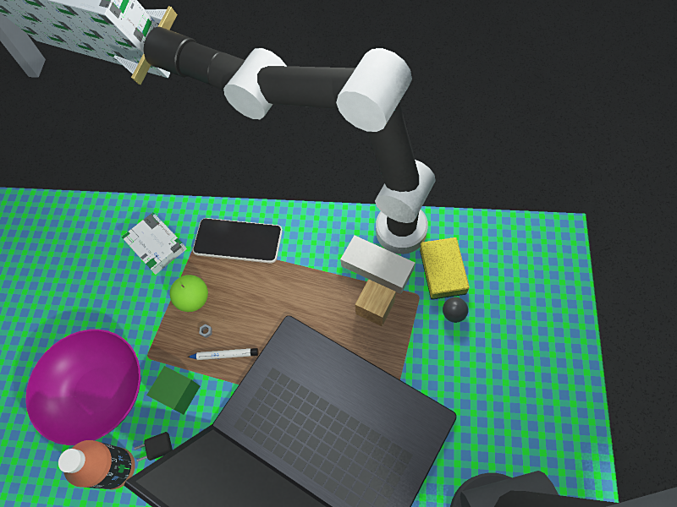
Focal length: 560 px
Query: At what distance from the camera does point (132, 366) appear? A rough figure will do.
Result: It's 0.93 m away.
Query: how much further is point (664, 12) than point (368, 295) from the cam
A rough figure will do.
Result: Point (664, 12) sits 1.35 m further back.
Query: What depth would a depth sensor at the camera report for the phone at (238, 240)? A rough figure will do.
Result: Estimated at 1.03 m.
